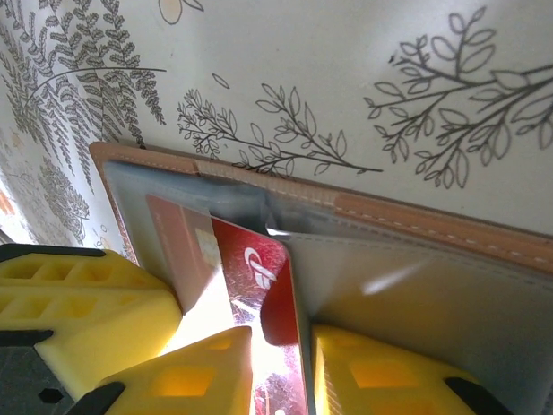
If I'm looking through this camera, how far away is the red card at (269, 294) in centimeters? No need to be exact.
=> 9 cm
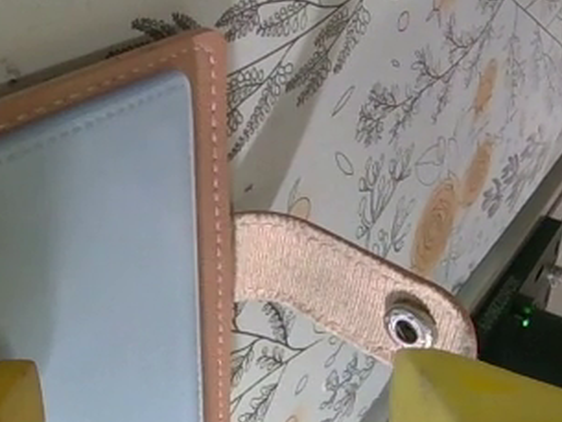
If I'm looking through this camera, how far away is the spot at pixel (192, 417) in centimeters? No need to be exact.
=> 14 cm
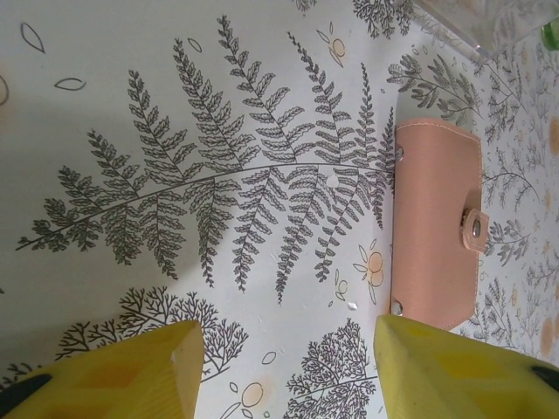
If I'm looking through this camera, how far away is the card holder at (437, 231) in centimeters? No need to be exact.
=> 16 cm
